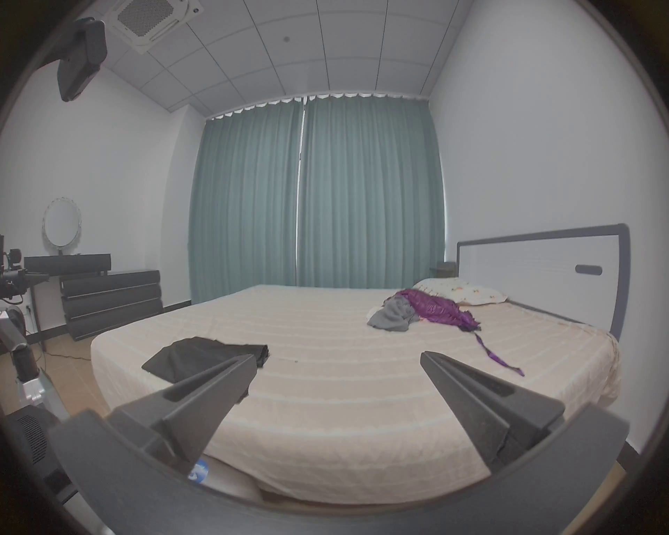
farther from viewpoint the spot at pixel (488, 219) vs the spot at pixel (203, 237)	The spot at pixel (203, 237)
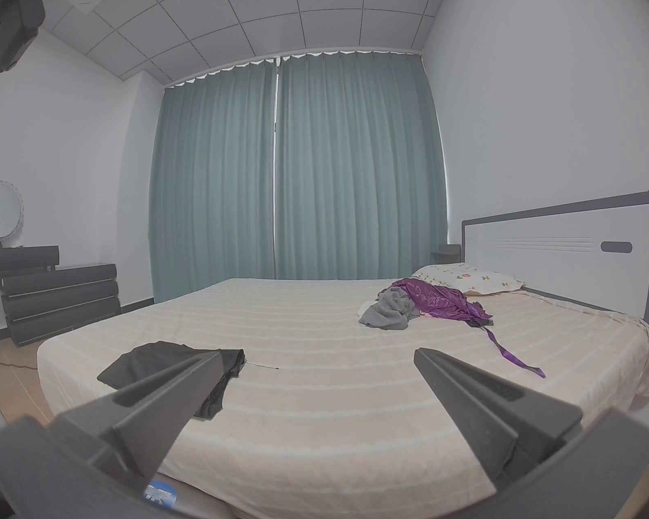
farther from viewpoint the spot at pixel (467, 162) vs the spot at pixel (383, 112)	The spot at pixel (383, 112)
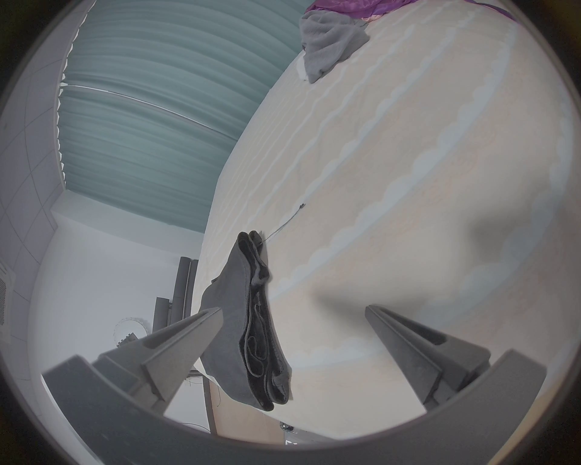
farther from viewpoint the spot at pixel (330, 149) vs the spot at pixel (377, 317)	The spot at pixel (330, 149)
